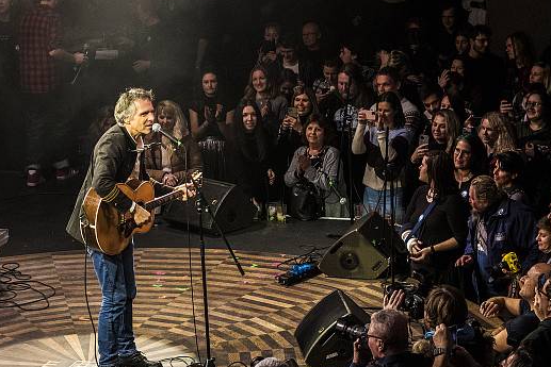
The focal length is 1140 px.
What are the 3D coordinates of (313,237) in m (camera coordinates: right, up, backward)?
(0.34, -0.47, -9.96)

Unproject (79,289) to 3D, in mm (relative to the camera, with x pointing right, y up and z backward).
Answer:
(-1510, -820, -8772)

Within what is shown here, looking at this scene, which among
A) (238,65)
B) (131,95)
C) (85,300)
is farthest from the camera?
(238,65)

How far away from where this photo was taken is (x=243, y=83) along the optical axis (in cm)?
1194

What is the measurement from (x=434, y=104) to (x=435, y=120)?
88cm

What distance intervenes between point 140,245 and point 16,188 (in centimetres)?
260

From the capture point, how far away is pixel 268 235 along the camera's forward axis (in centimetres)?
1009

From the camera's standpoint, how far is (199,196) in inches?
264

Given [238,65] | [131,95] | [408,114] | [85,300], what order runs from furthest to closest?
[238,65]
[408,114]
[85,300]
[131,95]

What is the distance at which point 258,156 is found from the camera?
10559 mm

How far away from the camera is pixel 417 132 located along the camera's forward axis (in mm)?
10009

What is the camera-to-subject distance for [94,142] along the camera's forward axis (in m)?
11.7

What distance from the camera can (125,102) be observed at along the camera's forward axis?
682 centimetres

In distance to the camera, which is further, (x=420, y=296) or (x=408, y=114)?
(x=408, y=114)

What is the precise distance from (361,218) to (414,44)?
3525 millimetres

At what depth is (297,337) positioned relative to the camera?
7414 millimetres

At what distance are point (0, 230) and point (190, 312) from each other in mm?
1781

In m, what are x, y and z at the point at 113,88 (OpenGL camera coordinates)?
(-1.81, 1.06, -12.70)

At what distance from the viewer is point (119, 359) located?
7.01m

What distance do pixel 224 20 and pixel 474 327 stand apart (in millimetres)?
7808

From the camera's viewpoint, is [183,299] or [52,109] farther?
[52,109]

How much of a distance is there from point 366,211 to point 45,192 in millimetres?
3566
